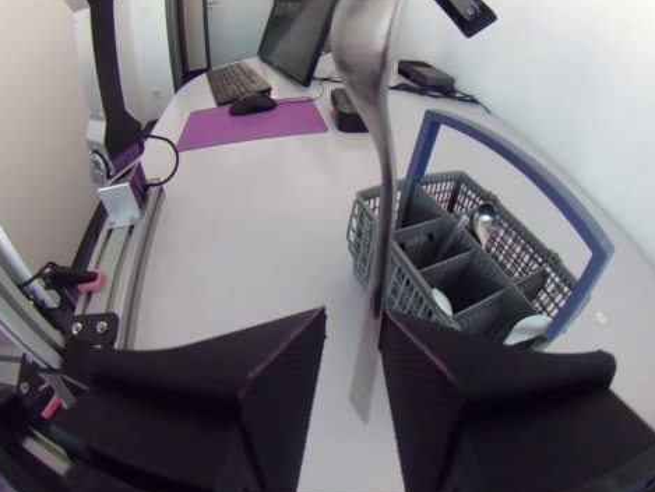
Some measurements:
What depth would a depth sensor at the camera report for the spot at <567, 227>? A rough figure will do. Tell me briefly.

Looks like 46 centimetres.

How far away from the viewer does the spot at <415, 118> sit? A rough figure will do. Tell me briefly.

Roughly 76 centimetres from the viewpoint.

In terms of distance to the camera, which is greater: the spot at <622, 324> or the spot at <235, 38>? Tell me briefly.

The spot at <235, 38> is more distant.

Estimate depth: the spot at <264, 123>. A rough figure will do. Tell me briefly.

I'd estimate 71 centimetres.

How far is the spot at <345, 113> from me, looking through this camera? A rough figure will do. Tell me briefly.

Roughly 65 centimetres from the viewpoint.

